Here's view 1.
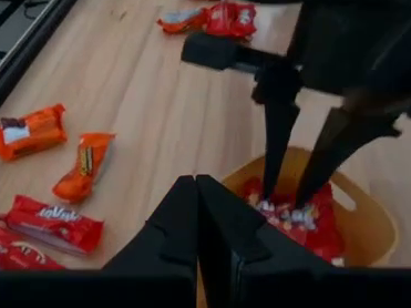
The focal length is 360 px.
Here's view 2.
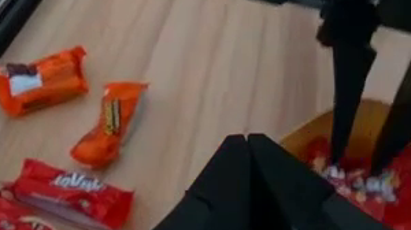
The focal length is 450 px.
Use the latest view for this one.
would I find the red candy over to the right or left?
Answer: left
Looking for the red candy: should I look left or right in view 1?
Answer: left
